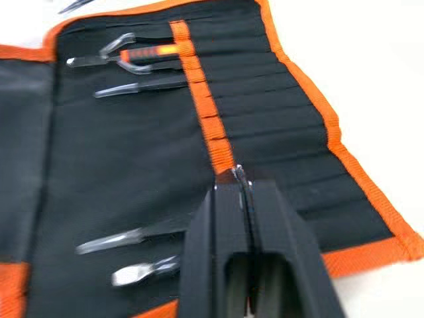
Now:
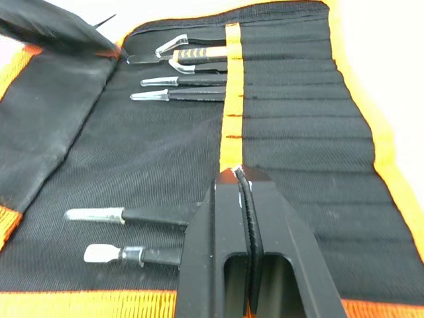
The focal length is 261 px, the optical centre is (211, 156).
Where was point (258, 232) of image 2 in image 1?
on the gripper
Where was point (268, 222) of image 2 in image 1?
on the gripper
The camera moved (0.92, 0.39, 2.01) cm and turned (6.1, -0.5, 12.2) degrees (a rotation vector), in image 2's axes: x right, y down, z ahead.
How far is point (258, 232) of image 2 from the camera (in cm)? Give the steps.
Same point in image 1: it moves with the camera, so can't triangulate
Depth ≈ 6.2 cm
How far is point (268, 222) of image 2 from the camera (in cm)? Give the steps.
Same point in image 1: it moves with the camera, so can't triangulate
Depth ≈ 6.4 cm
